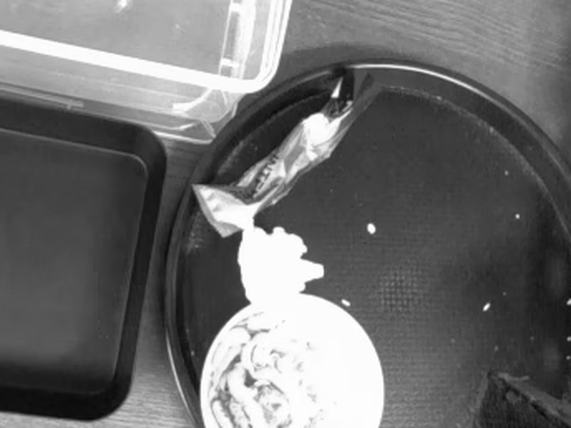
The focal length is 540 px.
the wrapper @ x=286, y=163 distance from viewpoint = 39.2 centimeters
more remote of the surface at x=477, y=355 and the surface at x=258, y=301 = The surface at x=477, y=355
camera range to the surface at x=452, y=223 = 45.0 centimeters
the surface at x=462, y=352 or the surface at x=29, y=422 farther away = The surface at x=462, y=352
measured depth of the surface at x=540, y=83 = 51.2 centimeters
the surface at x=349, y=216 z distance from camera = 42.3 centimeters
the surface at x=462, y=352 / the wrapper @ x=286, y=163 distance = 20.1 centimeters
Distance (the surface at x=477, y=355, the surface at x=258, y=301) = 18.9 centimeters
